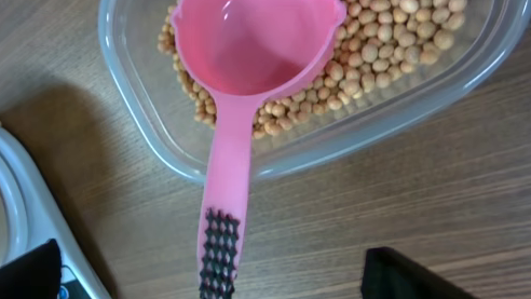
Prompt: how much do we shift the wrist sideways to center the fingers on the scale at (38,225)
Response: left 5.9 inches

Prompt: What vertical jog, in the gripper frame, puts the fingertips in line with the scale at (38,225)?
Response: down 4.6 inches

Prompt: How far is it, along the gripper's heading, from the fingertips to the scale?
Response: 6.3 inches

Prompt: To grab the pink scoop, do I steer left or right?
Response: right

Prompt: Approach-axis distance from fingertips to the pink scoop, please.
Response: 4.4 inches

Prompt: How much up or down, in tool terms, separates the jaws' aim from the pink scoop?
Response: up 2.1 inches

